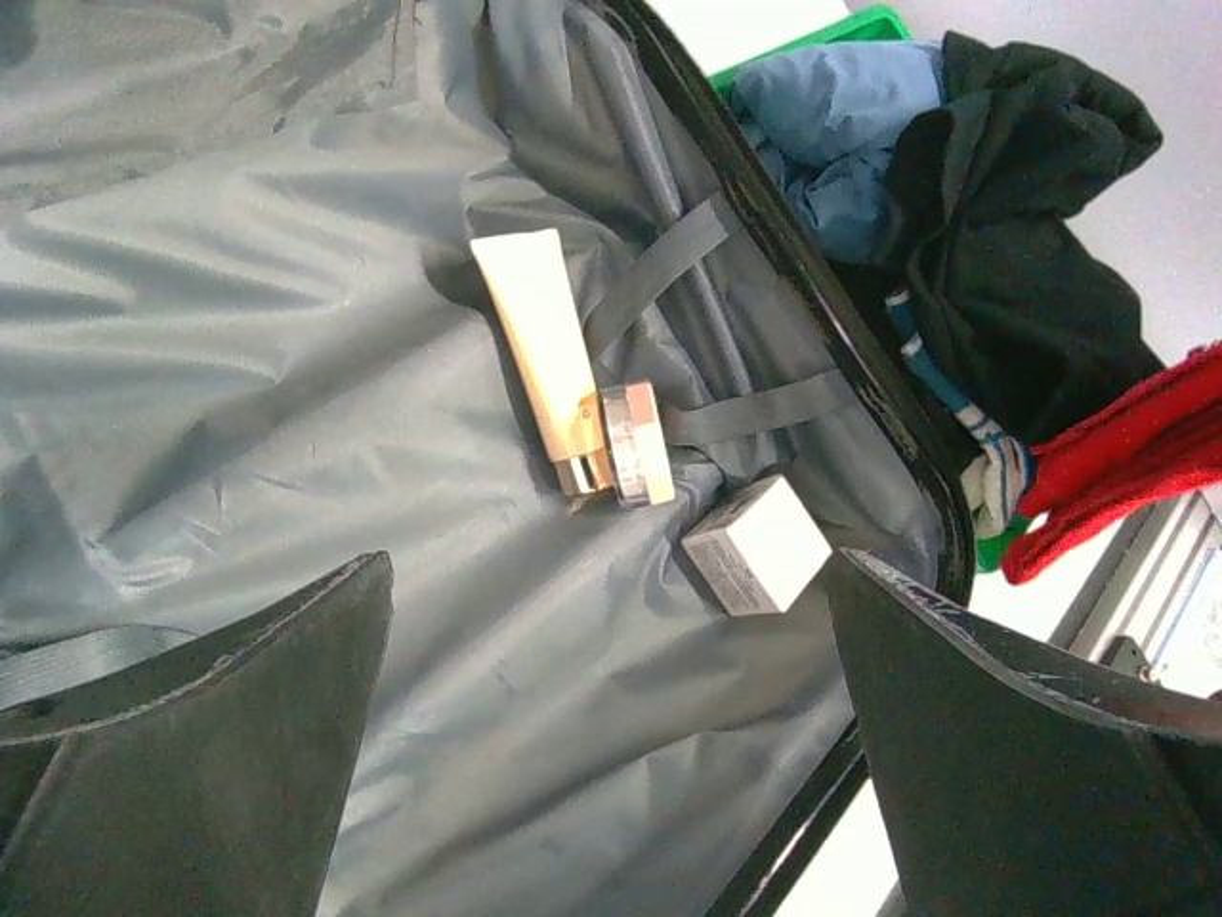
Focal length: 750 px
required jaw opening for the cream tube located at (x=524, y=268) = 3.8 centimeters.
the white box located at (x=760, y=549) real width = 7.0 centimeters.
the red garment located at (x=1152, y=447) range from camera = 40.9 centimeters.
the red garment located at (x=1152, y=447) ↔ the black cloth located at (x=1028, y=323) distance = 9.5 centimeters.
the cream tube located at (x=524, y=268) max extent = 14.2 centimeters.
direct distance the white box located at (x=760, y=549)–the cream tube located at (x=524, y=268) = 20.0 centimeters.
